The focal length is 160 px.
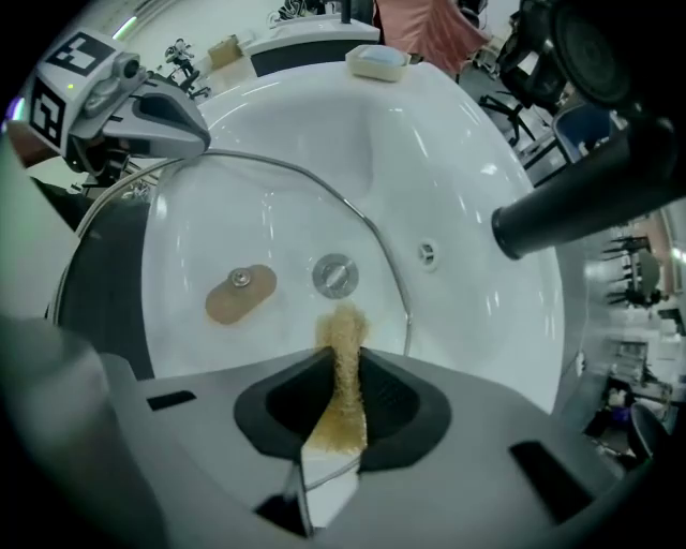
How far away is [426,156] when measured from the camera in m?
0.118

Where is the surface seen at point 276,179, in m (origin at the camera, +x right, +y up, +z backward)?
(-0.092, 0.123, -0.188)

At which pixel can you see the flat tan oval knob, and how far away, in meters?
(241,293), 0.119 meters

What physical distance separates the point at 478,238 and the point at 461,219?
0.064 feet

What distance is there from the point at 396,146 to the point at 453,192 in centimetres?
8.4

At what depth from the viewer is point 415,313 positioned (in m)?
0.149

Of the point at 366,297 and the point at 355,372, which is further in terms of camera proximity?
the point at 366,297

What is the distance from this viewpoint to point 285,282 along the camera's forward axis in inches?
7.92

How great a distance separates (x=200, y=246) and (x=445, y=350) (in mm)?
246

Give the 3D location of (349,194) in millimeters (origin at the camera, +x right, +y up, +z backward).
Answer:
(6, 105, -206)

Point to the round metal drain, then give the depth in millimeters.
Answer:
[334,276], 208 millimeters

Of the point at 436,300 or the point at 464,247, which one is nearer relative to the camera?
the point at 464,247

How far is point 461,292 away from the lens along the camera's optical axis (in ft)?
0.351

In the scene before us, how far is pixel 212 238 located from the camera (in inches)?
5.55

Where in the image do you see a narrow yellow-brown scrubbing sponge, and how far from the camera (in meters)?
[343, 344], 0.104 meters

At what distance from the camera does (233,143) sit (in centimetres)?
14.1

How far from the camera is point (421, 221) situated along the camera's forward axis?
0.440 ft

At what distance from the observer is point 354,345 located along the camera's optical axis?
0.103m

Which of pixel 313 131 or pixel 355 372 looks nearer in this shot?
pixel 355 372

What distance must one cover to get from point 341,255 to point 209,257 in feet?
0.497
